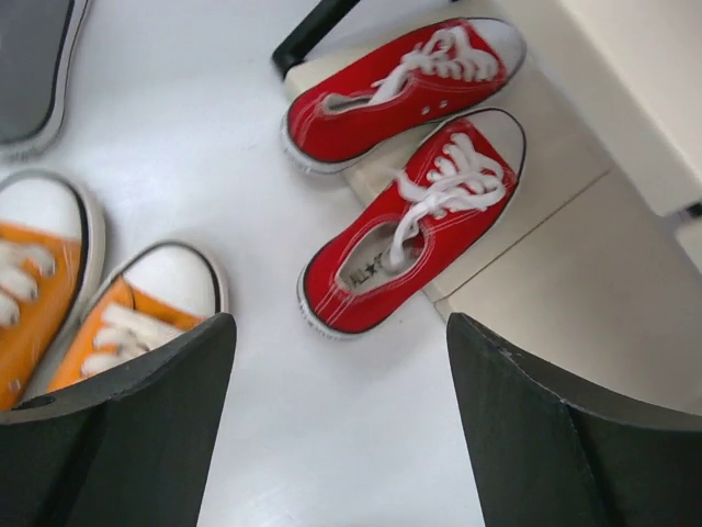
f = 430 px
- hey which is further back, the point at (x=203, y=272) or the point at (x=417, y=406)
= point at (x=417, y=406)
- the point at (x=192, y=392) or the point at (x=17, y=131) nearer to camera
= point at (x=192, y=392)
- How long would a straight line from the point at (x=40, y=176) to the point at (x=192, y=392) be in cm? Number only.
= 26.9
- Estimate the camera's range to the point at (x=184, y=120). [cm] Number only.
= 35.5
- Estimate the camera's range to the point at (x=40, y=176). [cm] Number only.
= 29.1
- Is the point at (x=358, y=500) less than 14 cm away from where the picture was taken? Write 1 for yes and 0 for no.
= 0
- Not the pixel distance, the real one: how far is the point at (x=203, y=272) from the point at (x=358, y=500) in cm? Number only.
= 20.0
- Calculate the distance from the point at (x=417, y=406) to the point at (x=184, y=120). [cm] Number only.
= 30.3
